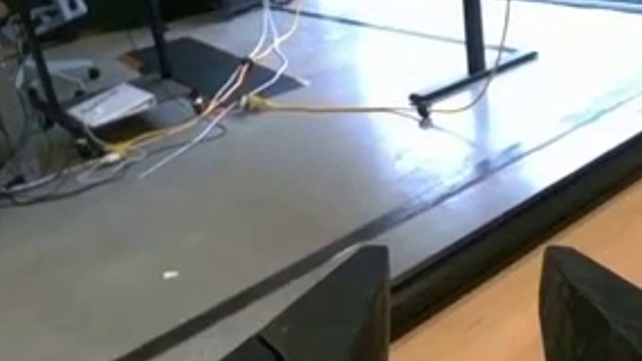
The point at (560, 158) lies at roughly 242 cm from the camera.
Checking the point at (122, 265) against the point at (611, 63), the farther from the camera turns out to be the point at (611, 63).
Between the point at (371, 169) and the point at (277, 48), the one closer to the camera is the point at (371, 169).
Measured from the camera, the point at (28, 32) is 290 cm away.
The actual distance between the point at (277, 48) and the point at (560, 158) is close to 205 cm.
Between the point at (28, 32) and the point at (611, 63), the distance is 245 cm.
